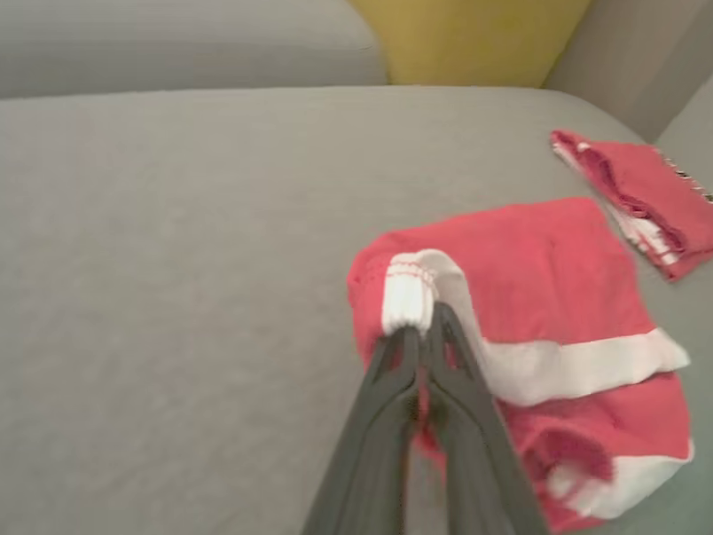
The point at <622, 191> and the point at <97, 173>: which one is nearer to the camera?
the point at <97, 173>

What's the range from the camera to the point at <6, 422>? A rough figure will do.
approximately 0.19 m

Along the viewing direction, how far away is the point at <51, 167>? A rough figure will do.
approximately 0.28 m

